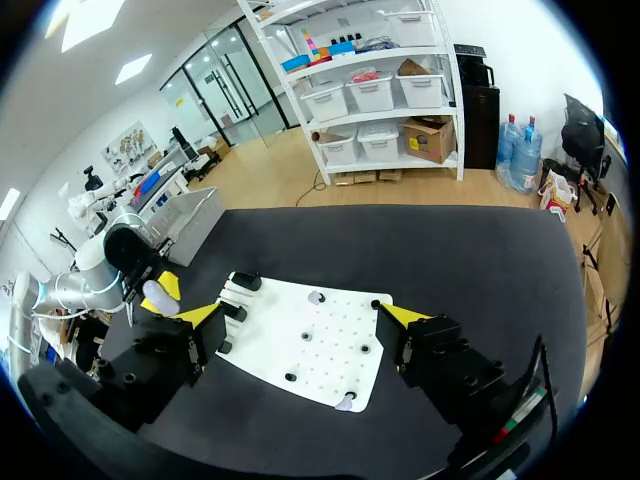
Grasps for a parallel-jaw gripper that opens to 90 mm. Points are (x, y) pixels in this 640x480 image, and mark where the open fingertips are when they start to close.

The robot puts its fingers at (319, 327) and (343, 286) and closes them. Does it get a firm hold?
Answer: No

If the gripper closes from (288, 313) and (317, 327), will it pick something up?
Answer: No

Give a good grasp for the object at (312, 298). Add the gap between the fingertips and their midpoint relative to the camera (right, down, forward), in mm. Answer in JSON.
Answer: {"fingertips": [[306, 320], [329, 281]], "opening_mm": 66, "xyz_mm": [15, 94, 284]}

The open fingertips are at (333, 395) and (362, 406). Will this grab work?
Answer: Yes

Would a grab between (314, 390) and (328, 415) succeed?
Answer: No

